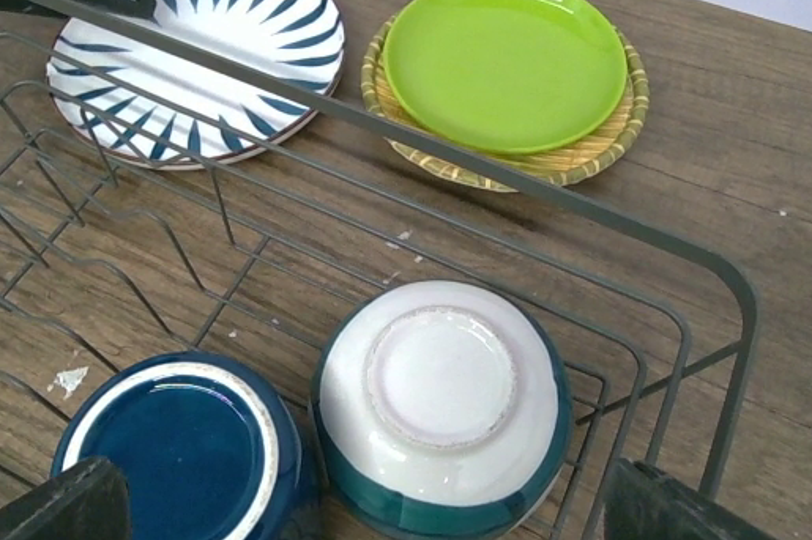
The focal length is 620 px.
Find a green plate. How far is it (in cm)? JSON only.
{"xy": [505, 63], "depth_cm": 40.0}
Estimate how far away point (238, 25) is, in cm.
44.2
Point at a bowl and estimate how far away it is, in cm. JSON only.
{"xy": [442, 392], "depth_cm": 22.7}
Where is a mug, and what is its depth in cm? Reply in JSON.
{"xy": [199, 433], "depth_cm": 20.3}
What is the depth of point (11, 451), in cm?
30.8
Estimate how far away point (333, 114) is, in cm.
26.3
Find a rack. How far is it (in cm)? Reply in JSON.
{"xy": [24, 258], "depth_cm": 36.0}
